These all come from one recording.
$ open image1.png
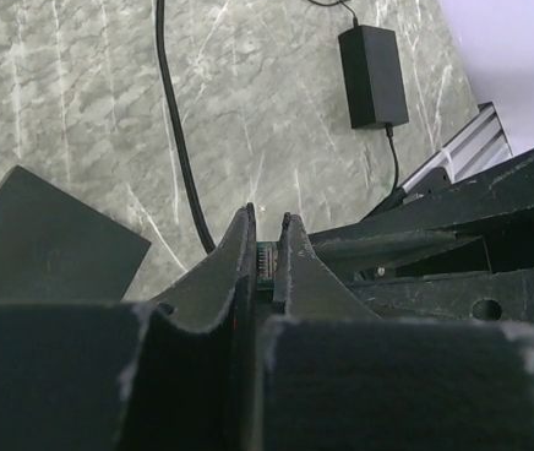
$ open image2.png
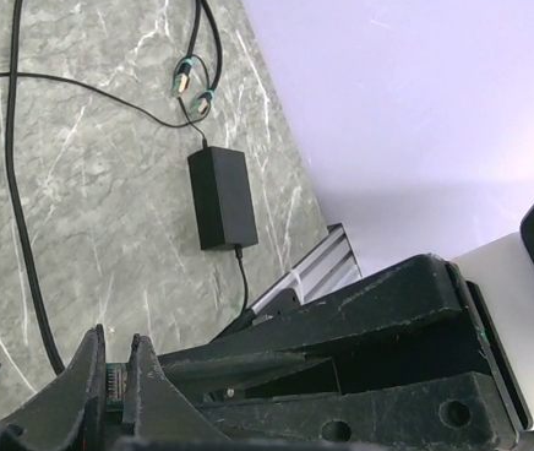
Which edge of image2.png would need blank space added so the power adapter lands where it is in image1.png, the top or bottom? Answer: Bottom
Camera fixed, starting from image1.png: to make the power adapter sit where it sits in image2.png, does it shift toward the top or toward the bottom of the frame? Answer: Toward the bottom
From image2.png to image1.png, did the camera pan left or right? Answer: Left
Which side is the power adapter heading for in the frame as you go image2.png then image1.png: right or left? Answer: Right
